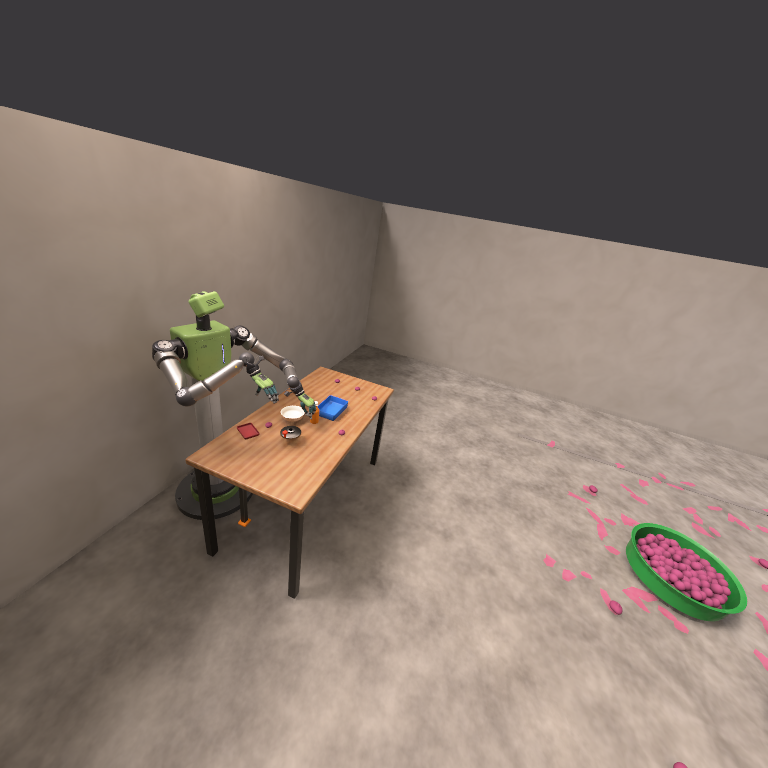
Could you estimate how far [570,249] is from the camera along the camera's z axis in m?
4.168

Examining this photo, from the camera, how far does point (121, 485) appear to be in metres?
2.104

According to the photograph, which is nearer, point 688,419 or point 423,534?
point 423,534

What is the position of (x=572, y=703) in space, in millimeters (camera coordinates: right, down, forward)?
(980, 1661, 1695)

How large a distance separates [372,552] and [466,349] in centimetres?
361.4

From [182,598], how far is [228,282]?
2062 mm

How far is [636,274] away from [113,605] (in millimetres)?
5722

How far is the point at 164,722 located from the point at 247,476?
1.057 m

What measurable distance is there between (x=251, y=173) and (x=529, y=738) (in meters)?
3.689

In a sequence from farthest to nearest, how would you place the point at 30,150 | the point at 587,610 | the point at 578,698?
1. the point at 587,610
2. the point at 578,698
3. the point at 30,150

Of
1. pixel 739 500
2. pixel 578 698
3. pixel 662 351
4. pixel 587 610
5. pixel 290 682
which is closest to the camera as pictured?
pixel 290 682

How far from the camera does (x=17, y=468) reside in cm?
156.0

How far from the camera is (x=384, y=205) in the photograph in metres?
4.714

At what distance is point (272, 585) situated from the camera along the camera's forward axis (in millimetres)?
1973

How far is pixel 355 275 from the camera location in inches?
179.33

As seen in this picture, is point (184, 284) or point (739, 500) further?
point (739, 500)

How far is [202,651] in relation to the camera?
5.395 ft

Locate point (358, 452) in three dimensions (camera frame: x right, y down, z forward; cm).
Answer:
(-24.8, 66.5, 316.8)

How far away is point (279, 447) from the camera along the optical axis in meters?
1.879

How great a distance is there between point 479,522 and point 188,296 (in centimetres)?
272.4

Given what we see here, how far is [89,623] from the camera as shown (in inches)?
65.82

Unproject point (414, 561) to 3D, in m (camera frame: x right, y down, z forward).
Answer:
(0.211, 1.228, 2.256)

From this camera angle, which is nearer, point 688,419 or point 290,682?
point 290,682
